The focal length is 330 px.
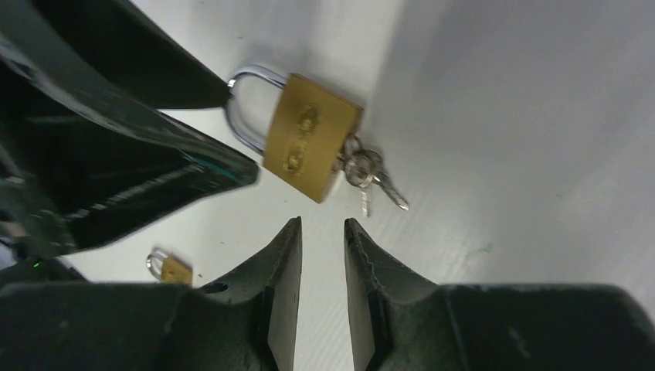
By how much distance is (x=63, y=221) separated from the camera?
0.112 metres

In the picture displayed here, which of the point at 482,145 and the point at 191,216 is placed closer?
the point at 482,145

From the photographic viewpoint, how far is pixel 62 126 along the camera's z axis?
0.335 ft

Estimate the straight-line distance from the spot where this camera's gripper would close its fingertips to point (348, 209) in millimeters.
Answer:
73

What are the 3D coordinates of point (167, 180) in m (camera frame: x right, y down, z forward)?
(-0.064, -0.003, 0.136)

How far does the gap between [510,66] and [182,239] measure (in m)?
0.293

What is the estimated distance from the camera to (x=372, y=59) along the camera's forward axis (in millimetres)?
188

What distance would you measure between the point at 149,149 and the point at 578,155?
185 mm

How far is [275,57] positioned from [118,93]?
13.3 centimetres

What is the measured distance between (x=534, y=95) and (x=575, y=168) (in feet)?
0.128

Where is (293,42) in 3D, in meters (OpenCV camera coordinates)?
(-0.020, -0.090, 0.209)

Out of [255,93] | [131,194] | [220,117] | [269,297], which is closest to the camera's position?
[269,297]

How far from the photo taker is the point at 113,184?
12.4 cm

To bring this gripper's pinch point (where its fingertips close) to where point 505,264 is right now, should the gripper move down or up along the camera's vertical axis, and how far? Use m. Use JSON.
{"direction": "down", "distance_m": 0.026}

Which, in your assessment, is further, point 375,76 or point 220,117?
point 220,117

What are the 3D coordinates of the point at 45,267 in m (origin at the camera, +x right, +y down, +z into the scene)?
(-0.393, 0.113, 0.465)

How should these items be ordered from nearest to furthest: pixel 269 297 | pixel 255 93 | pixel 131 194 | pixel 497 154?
pixel 269 297 < pixel 131 194 < pixel 497 154 < pixel 255 93

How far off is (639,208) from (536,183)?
41 mm

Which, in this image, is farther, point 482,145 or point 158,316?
point 482,145

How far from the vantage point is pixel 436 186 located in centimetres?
18.9

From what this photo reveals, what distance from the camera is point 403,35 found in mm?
177

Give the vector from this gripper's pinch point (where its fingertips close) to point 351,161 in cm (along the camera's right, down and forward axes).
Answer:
(1.7, -3.2, 5.4)

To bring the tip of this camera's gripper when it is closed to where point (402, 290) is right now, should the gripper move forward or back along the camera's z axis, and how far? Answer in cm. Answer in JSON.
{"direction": "back", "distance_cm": 7.7}

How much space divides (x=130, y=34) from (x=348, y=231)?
128 millimetres

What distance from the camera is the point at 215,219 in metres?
0.285

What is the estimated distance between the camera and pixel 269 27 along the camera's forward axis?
0.214 meters

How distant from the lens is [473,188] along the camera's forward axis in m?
0.180
